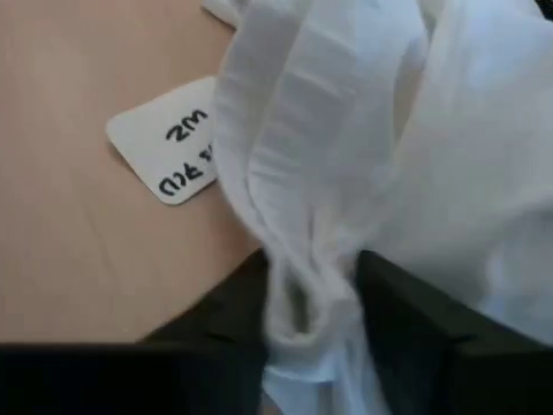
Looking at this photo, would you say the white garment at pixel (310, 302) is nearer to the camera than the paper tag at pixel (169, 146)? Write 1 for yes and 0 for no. 1
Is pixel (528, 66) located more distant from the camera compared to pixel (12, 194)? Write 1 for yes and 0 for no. 1
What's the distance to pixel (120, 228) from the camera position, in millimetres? Roughly 106 millimeters.
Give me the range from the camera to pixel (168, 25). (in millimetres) Around 154 millimeters.
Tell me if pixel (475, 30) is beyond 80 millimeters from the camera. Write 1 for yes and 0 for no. 1
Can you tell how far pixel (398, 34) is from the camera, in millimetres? Roughly 133 millimeters.
